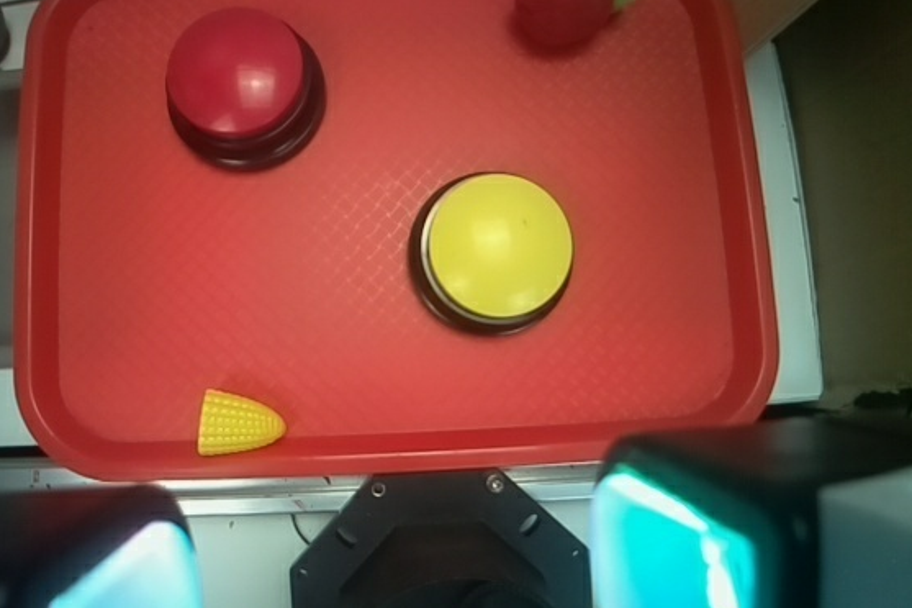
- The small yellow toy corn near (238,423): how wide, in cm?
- 2.9 centimeters
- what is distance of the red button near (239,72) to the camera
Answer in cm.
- 27.1 centimeters
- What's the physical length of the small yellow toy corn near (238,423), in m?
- 0.042 meters
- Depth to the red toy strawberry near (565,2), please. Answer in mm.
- 288 millimeters
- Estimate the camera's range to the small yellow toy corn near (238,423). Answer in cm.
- 27.3 centimeters
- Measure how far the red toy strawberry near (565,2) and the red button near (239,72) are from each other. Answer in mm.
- 180 millimeters
